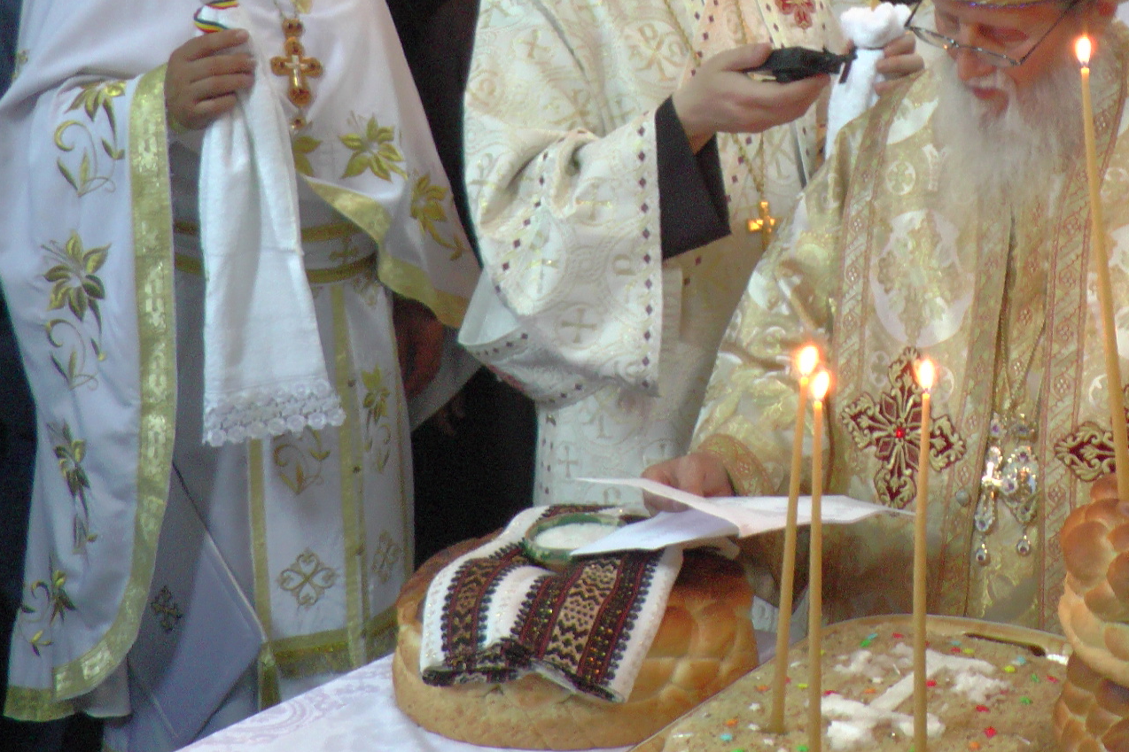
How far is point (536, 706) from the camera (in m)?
1.575
